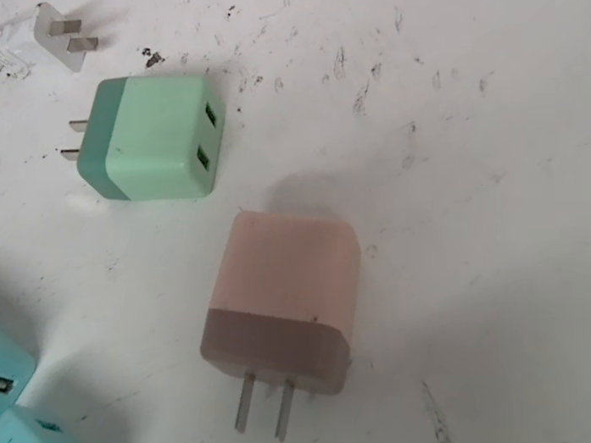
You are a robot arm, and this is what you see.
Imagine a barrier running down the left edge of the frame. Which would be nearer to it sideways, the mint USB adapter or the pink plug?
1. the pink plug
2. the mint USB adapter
2. the mint USB adapter
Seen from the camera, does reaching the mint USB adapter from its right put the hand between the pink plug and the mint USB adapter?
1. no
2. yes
2. yes
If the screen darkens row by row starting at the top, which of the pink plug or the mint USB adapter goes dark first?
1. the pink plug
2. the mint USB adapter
2. the mint USB adapter
